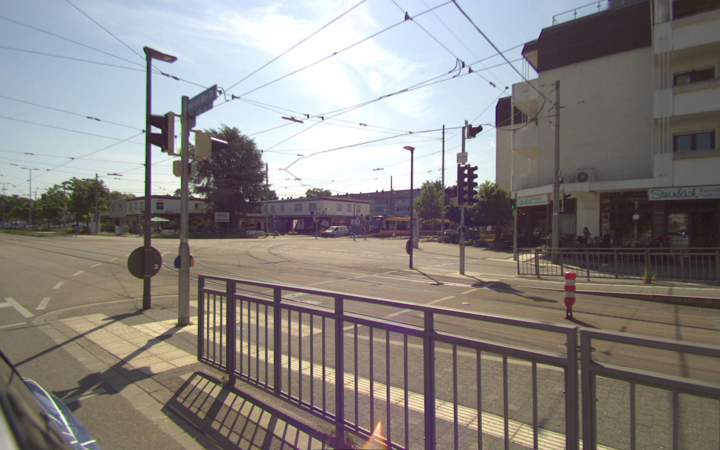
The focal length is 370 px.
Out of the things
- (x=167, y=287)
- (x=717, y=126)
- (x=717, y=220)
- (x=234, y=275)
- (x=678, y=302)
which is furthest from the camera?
(x=717, y=220)

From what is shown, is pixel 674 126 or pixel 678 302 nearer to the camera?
pixel 678 302

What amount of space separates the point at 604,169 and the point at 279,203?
66.2 metres

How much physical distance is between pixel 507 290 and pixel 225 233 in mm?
58826

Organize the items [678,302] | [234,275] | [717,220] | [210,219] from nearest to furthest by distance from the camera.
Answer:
[678,302] < [234,275] < [717,220] < [210,219]

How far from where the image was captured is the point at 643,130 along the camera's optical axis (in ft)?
59.1

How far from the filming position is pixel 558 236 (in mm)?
21022

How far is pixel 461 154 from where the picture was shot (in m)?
12.8

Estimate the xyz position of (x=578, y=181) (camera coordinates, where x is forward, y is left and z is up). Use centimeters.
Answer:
(1925, -1151, 209)

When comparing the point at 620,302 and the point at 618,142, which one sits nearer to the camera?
the point at 620,302

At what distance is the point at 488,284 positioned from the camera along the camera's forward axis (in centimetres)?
1092

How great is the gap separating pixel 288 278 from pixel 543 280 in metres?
7.89

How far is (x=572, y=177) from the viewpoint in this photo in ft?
65.1

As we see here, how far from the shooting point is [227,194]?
60.4 meters

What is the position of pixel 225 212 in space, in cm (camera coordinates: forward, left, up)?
(6416, 2211, 186)

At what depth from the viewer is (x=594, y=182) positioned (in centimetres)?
1876

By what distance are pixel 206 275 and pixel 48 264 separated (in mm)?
7771

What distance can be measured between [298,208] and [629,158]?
2440 inches

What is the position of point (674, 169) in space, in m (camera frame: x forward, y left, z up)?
(15.84, -13.57, 2.24)

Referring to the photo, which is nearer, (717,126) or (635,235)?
(717,126)

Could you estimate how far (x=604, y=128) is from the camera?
62.4ft

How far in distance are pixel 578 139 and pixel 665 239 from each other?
6147 millimetres

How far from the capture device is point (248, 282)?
10727mm
